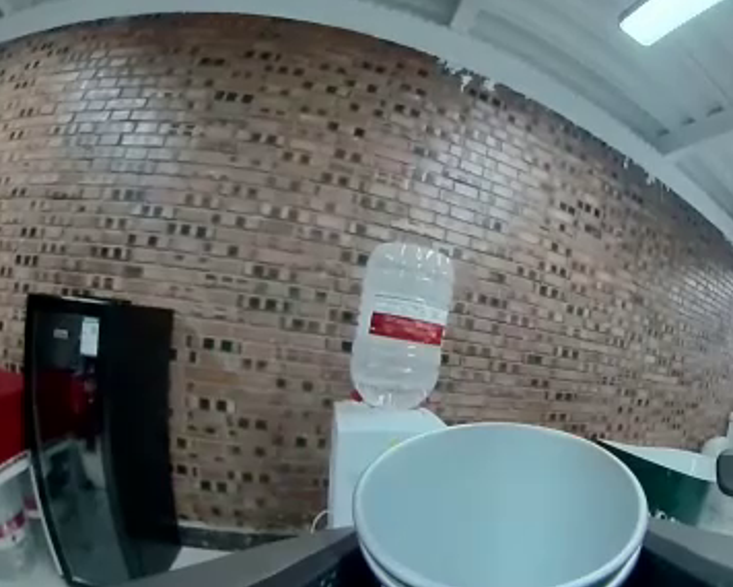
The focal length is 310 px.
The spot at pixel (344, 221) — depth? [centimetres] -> 131.4 cm or so.
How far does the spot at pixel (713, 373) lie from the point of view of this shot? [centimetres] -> 140.9 cm or so.
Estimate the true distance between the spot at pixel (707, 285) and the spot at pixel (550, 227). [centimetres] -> ~162.3 cm
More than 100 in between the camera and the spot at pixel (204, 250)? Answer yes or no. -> no
